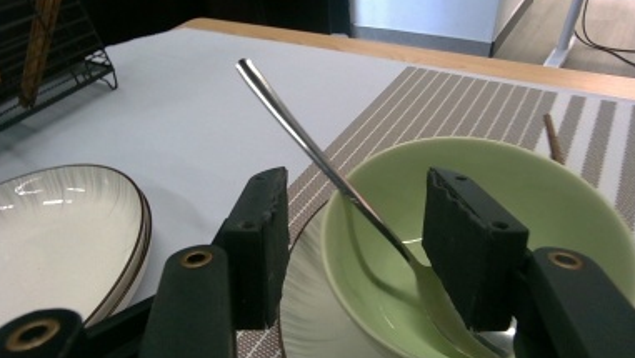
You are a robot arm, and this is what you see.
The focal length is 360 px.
[request] does the spot at x=380, y=32 sit closer to the lens than the metal spoon located at x=362, y=205 does
[A] Yes [B] No
[reply] [B]
[request] Range to the bowl located at x=559, y=210?
[A] 78.3 centimetres [B] 36.2 centimetres [C] 16.7 centimetres [D] 169.5 centimetres
[reply] [C]
[request] How far off is the spot at x=207, y=233 from whoever took this picture?
[A] 26.5 centimetres [B] 15.0 centimetres [C] 4.8 centimetres [D] 8.5 centimetres
[reply] [A]
[request] The spot at x=360, y=79 and the spot at x=342, y=268: which is further from the camera?
[A] the spot at x=342, y=268 [B] the spot at x=360, y=79
[reply] [B]
